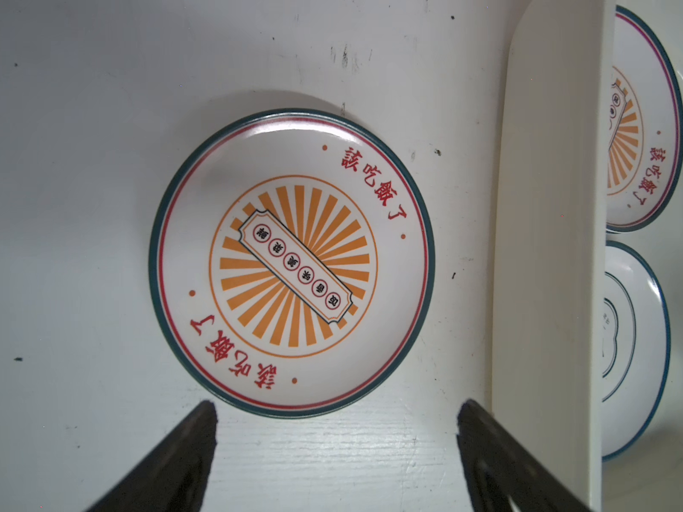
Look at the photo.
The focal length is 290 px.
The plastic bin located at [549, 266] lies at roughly 18.5 cm from the camera.
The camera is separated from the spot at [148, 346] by 16.7 cm.
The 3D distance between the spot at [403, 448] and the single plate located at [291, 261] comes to 15.9 cm.
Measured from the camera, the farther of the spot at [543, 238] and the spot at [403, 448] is the spot at [403, 448].
